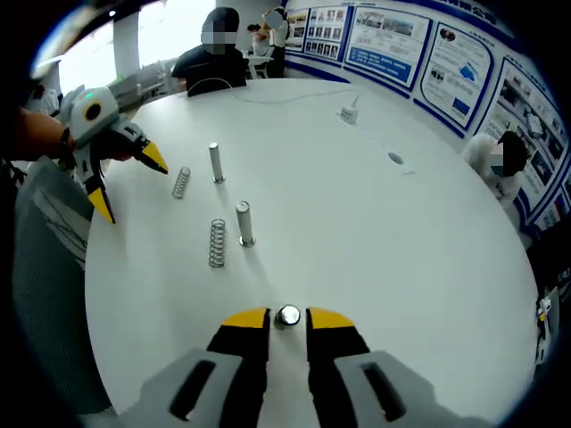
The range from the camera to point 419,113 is 1435 mm.
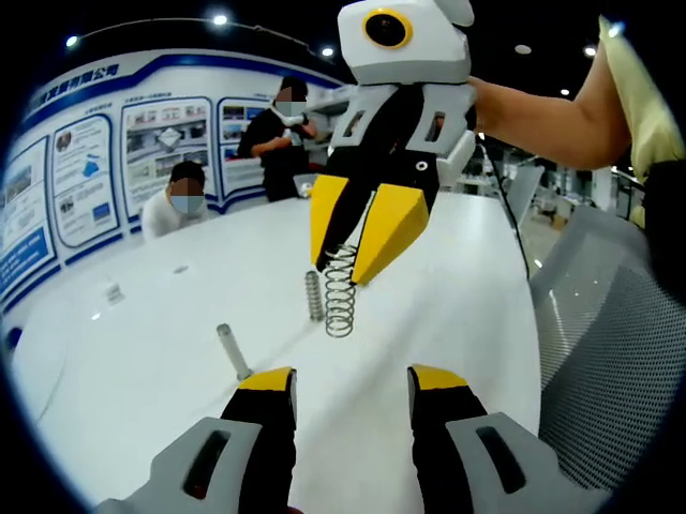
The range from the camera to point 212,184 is 1863 mm.
